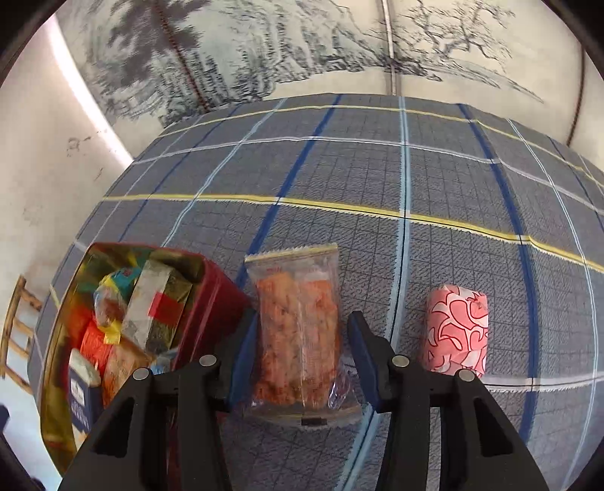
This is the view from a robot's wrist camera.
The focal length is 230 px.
Is the point at (292, 294) nearer to the camera than the point at (128, 253), or the other way round? Answer: The point at (292, 294).
How far away from the viewer does the point at (159, 358) sit? No need to be exact. Write numbers in words. Answer: One hundred thirteen millimetres.
Work out how far the point at (449, 301) is from the camera's viewpoint. No need to be exact. Write numbers in words. Answer: Ninety-seven millimetres.
Relative to the camera, is the point at (475, 379) nearer than the point at (400, 93)? Reply YES or NO. Answer: YES.
Guess how far the point at (433, 268) is from the lens. No need to be exact. Write numbers in words. Answer: One hundred thirty-three millimetres.
